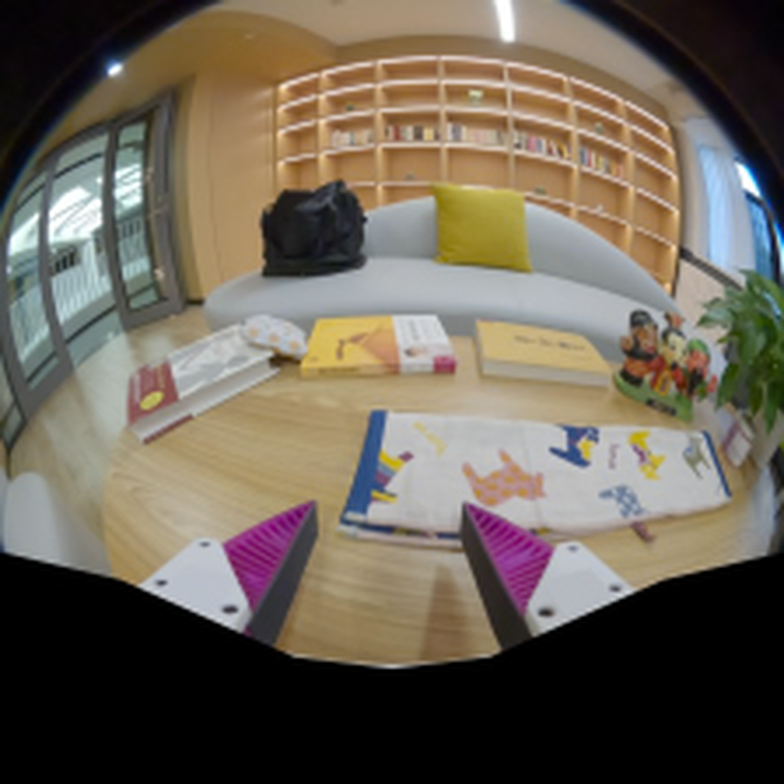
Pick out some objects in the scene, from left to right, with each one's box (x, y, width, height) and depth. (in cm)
- thick white book: [126, 326, 150, 118]; 34.4 cm
- light gray sofa: [203, 196, 476, 164]; 107.1 cm
- white patterned pouch: [242, 315, 66, 45]; 37.7 cm
- black bag: [259, 178, 109, 98]; 88.2 cm
- yellow book: [301, 315, 154, 63]; 42.1 cm
- white patterned cloth: [368, 413, 364, 123]; 24.2 cm
- yellow pillow: [434, 186, 98, 87]; 106.0 cm
- yellow book: [476, 318, 136, 67]; 40.4 cm
- colorful figurine: [620, 312, 38, 76]; 31.6 cm

